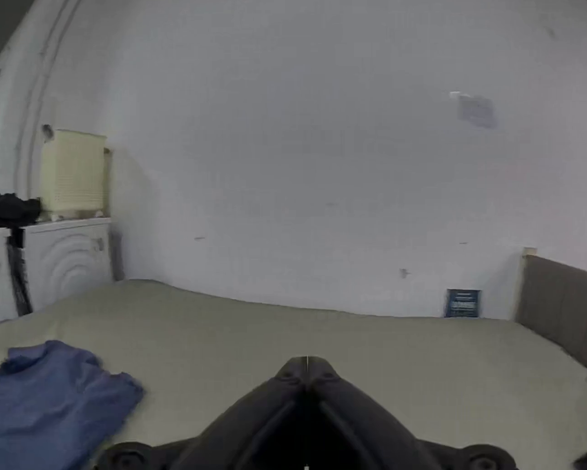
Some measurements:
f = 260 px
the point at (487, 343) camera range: 68.6 cm
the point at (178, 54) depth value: 119.2 cm
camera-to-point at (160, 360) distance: 59.0 cm
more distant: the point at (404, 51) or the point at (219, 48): the point at (219, 48)
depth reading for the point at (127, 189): 134.1 cm
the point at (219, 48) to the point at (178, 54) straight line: 28.8 cm
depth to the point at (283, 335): 82.0 cm
